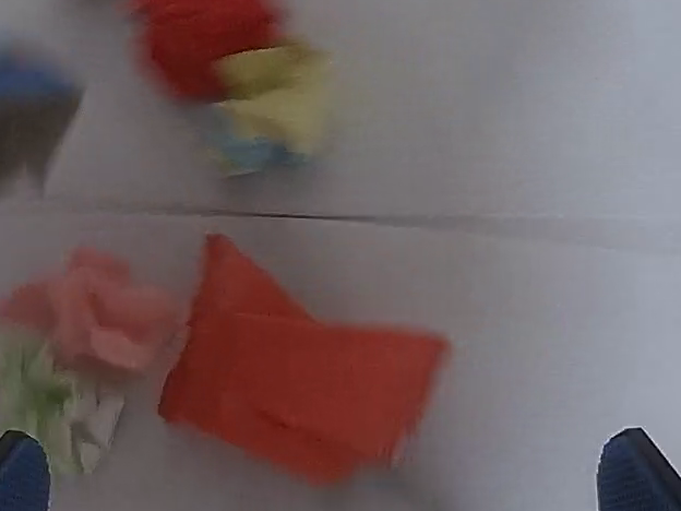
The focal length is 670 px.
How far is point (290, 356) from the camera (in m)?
0.17
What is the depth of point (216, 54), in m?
0.21
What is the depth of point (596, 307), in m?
0.19
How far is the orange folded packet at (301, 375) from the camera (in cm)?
17.5
